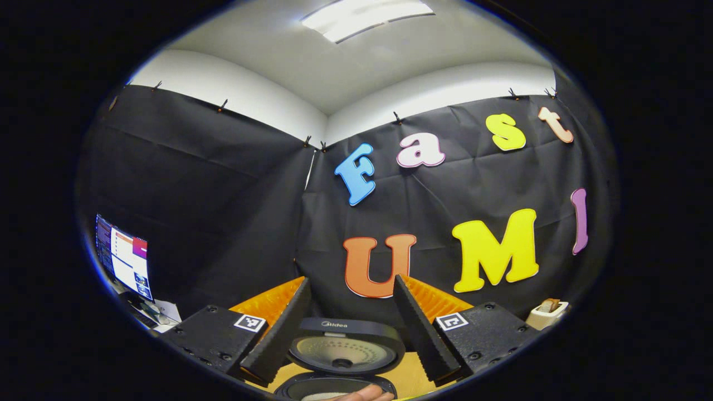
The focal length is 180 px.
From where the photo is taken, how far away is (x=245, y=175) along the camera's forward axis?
723mm

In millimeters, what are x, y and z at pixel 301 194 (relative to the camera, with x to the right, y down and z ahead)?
(-295, -47, 938)

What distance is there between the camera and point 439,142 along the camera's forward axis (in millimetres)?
680

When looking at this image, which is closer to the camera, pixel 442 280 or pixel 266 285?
pixel 442 280

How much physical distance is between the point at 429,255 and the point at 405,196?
0.936 ft

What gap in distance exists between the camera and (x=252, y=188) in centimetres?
75.2

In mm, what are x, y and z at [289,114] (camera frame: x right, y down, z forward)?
(-625, -942, 1396)

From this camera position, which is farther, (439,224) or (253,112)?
(253,112)

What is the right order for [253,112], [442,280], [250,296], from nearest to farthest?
[442,280]
[250,296]
[253,112]

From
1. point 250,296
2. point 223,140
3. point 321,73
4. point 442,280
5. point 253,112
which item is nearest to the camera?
point 442,280

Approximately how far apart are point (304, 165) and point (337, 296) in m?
0.825

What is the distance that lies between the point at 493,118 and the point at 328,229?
38.54 inches

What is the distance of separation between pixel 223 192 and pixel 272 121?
0.976 meters

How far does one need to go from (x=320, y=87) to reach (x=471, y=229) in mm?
1929

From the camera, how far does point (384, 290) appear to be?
569 millimetres

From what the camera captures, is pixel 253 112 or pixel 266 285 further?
pixel 253 112

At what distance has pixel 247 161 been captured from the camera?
28.80 inches

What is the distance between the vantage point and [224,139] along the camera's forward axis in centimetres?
63.3

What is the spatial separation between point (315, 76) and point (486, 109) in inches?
62.64

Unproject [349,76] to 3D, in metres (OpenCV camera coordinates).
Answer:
(-0.059, -1.438, 1.353)

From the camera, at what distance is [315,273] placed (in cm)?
70.2

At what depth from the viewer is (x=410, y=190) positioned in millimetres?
698

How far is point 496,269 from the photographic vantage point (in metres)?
0.397
